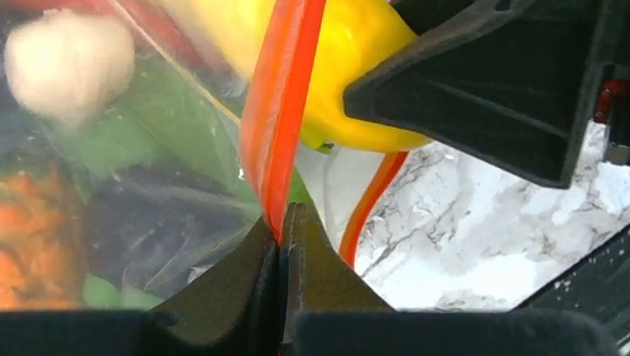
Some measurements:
Point x=225, y=19 is at a depth of 8.1 inches.
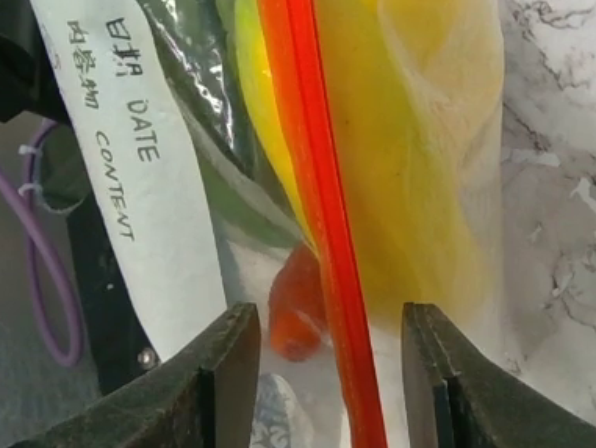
Point x=246, y=22 is at a depth of 4.9 inches.
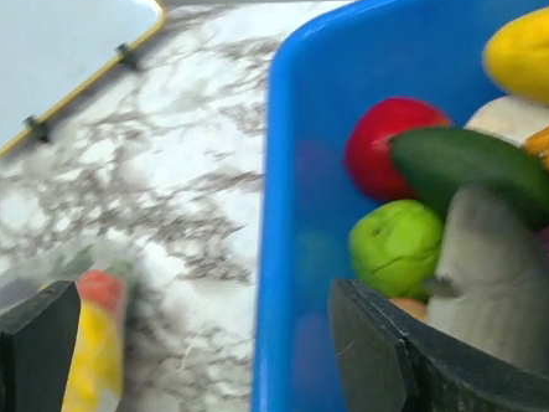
Point x=60, y=111 is at a depth of 27.7 inches.
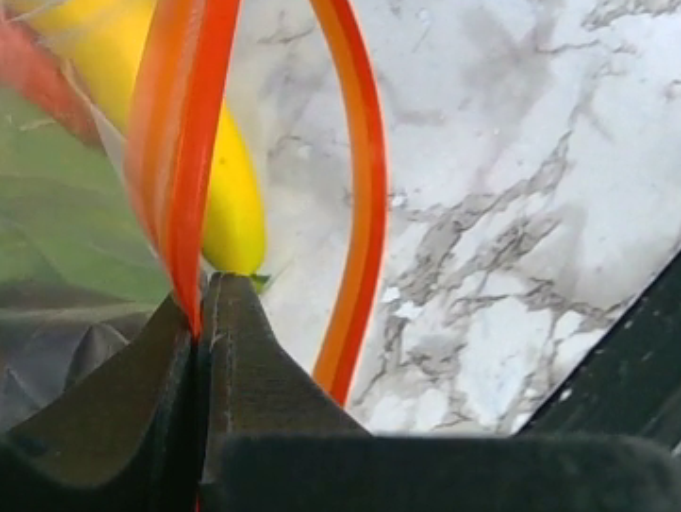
Point x=298, y=267 is at a depth of 12.5 inches.
